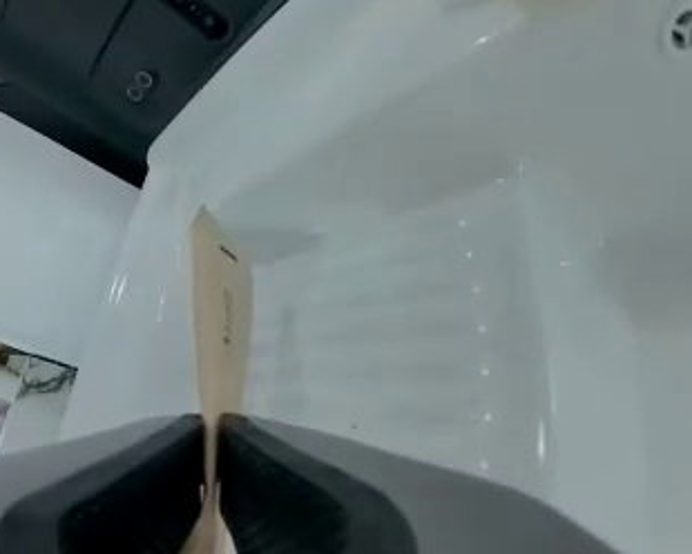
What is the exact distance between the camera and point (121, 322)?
0.19 metres

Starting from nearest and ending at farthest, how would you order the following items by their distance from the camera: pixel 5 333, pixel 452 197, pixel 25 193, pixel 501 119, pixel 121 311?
pixel 501 119
pixel 452 197
pixel 121 311
pixel 25 193
pixel 5 333

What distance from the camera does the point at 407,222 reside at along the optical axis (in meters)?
0.18

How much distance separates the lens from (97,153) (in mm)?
379

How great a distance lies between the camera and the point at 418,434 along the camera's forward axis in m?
0.17

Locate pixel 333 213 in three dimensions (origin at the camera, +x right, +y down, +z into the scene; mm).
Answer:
(-6, -36, 197)

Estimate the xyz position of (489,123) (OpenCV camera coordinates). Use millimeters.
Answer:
(66, -63, 145)

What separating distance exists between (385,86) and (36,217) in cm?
38.2

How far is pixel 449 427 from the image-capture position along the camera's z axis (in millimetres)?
162

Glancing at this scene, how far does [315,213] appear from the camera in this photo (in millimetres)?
198

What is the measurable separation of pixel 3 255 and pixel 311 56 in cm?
37.5

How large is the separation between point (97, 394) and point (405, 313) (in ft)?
0.62

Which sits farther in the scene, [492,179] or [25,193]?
[25,193]

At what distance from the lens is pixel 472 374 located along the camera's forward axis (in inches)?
6.24

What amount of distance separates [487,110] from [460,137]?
0.02 metres

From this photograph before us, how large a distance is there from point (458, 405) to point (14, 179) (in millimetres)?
456

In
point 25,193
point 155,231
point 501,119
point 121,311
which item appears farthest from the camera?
point 25,193

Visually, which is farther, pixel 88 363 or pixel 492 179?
pixel 88 363

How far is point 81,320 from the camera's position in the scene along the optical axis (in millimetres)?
336

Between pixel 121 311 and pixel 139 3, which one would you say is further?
pixel 139 3

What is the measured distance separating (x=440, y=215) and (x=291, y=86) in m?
0.11

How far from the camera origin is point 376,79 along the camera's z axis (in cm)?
15.2

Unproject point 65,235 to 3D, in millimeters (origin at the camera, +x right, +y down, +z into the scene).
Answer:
(-321, -46, 299)
